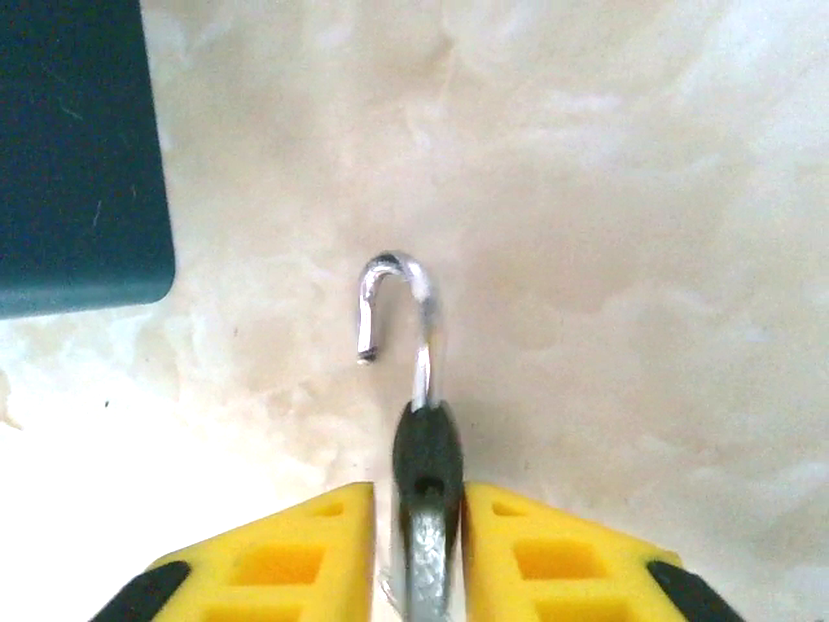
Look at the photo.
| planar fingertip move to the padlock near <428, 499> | 0.2 centimetres to the right, then 0.9 centimetres up |
